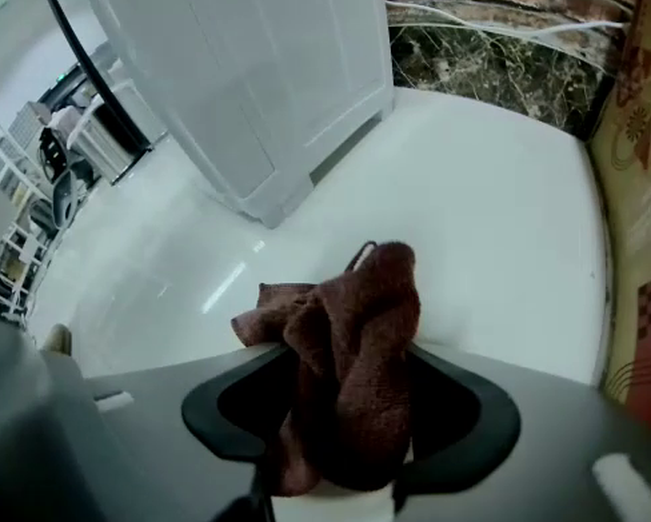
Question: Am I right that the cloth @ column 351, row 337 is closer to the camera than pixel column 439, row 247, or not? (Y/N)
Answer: Y

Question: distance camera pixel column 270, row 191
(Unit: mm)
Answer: 193

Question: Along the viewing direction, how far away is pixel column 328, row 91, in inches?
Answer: 6.9

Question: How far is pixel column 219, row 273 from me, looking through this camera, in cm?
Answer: 21.0

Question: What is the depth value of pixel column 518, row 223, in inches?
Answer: 5.0

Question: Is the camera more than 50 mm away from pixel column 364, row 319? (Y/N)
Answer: Y

